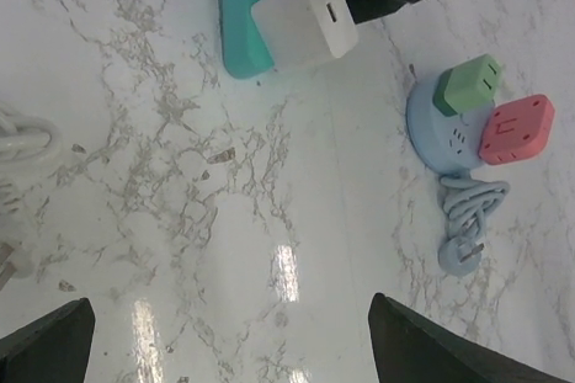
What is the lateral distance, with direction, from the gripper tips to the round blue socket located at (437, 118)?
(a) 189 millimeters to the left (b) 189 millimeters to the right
b
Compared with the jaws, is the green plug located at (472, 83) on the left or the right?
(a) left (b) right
b
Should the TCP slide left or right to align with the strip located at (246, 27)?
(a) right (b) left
a
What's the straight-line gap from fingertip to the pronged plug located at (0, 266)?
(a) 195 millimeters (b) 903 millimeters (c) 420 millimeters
a
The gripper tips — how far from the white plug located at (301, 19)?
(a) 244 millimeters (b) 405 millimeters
a
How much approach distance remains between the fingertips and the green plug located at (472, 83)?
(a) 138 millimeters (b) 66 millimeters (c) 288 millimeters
c
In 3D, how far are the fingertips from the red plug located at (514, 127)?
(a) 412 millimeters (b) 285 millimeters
a
